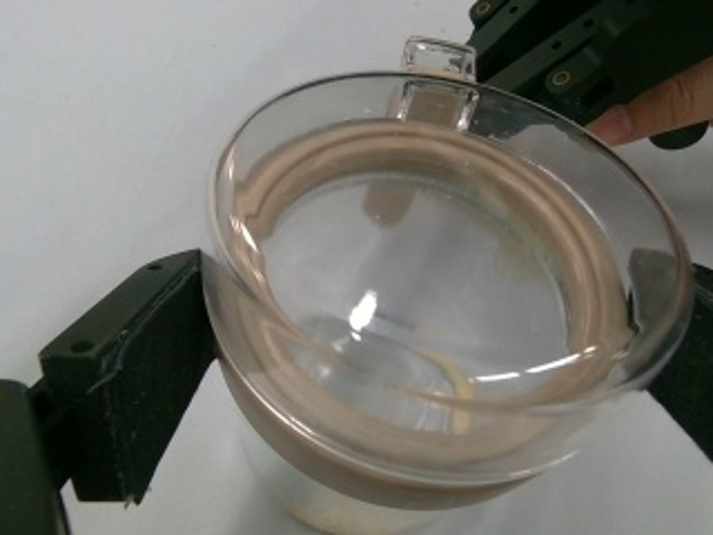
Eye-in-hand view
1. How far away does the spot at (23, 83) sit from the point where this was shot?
23.2 centimeters
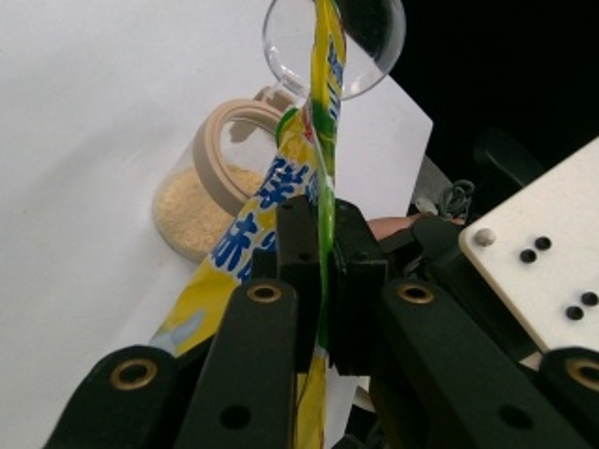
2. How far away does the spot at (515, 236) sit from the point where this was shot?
13.0 centimeters
